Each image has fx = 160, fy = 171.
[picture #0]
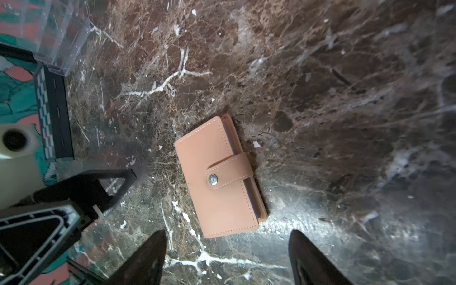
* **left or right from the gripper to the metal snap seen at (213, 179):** Left.
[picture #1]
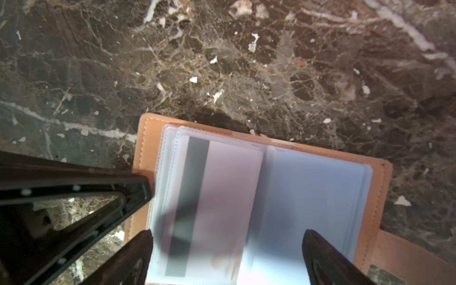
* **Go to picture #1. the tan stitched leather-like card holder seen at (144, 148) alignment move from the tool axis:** 6.2 centimetres left, then 3.1 centimetres up.
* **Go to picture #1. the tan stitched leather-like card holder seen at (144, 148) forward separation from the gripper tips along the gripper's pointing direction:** 5.0 centimetres.
